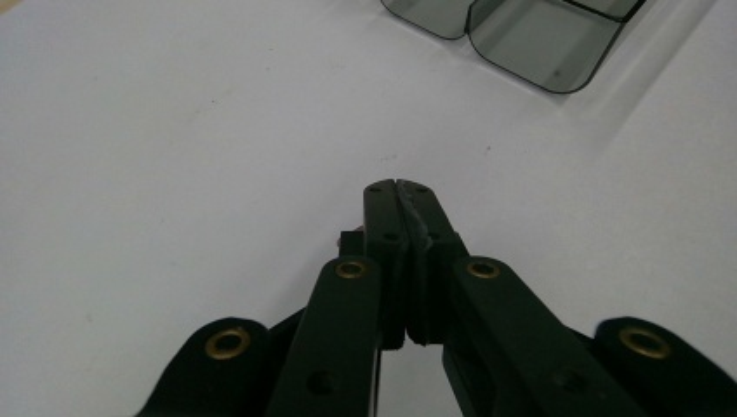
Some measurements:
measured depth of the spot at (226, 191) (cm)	17.2
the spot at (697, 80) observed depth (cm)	17.0
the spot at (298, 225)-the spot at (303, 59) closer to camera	spot at (298, 225)
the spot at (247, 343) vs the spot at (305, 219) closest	spot at (247, 343)
